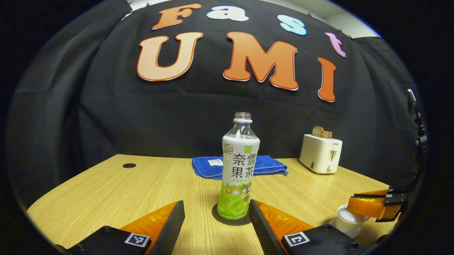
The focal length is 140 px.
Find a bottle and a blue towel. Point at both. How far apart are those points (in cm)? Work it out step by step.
Bottle: pixel (240, 141), depth ≈ 20.5 cm
Blue towel: pixel (267, 165), depth ≈ 49.4 cm
Offset across the image ≈ 18.1 cm
Depth offset = 49.4 - 20.5 = 28.9 cm
Straight-line distance = √(offset across the image² + depth offset²) = √(18.1² + 28.9²) = 34.1 cm
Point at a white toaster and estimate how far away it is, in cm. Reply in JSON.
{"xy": [320, 153], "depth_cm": 46.3}
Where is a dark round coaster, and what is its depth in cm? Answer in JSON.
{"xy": [245, 220], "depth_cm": 23.1}
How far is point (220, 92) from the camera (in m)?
0.563
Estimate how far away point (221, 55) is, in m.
0.517
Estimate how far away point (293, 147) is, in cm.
66.5
